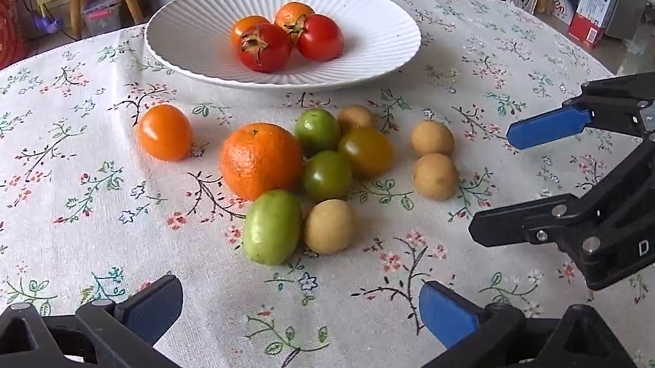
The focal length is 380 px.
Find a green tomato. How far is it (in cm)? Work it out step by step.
Pixel: (326, 173)
Edges: (302, 179), (351, 171)
Apparent size = sqrt((351 - 302)^2 + (179 - 171)^2) = 50 px
Actual size: about 2.5 cm
Distance = focal length * actual size / apparent size = 380 * 2.5 / 50 = 19.0 cm
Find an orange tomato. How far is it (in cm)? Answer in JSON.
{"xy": [163, 130], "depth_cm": 20.0}
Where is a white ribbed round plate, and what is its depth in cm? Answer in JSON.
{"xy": [189, 34], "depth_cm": 26.6}
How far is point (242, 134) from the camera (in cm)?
18.1
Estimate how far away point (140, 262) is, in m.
0.168
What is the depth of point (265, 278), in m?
0.168
